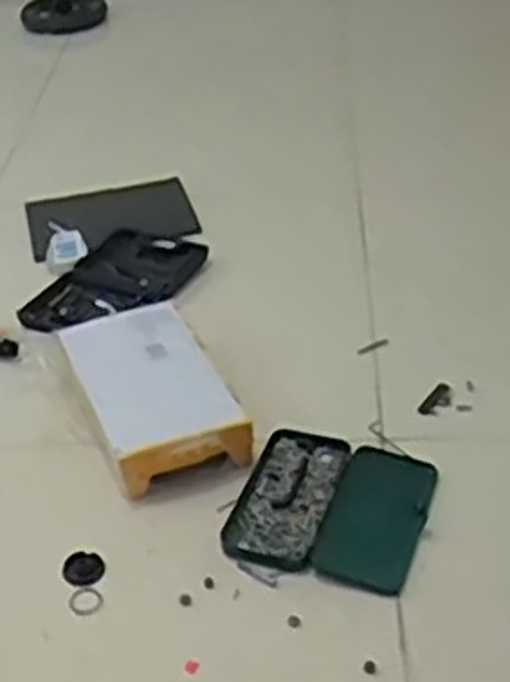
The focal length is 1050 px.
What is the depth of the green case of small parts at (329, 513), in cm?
144.7
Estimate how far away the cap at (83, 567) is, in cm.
140.3
